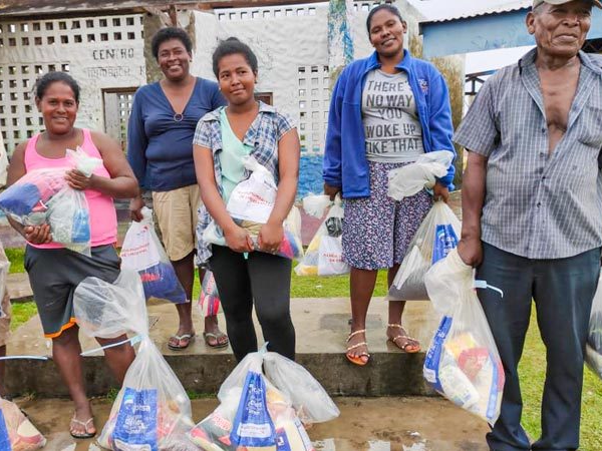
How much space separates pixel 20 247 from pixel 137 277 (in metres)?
5.77

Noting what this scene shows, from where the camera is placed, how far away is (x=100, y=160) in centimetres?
232

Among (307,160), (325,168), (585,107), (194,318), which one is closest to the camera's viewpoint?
(585,107)

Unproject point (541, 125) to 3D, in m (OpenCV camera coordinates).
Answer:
(0.82, -0.34, 2.07)

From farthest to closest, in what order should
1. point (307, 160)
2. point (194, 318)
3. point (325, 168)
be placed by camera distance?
point (307, 160), point (194, 318), point (325, 168)

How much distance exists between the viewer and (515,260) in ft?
7.12

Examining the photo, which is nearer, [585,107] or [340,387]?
[585,107]

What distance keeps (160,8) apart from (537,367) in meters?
5.24

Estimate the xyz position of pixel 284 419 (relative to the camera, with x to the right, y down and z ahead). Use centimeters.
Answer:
(-6, 74, 223)

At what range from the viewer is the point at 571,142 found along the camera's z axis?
2.05 m

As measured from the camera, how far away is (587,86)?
2.06 m

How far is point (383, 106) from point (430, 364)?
1160 millimetres

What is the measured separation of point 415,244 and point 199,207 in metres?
1.04

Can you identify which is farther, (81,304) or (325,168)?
(325,168)

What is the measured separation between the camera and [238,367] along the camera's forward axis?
2309 mm

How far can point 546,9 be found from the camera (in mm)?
2026

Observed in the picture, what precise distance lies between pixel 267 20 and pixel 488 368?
7815 millimetres

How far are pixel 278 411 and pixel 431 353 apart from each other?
64cm

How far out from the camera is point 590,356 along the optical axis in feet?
7.30

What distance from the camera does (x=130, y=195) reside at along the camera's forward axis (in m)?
2.52

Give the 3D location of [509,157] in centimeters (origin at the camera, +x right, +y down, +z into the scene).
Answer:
(73, -24, 213)

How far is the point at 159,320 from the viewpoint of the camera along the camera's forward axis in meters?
3.60
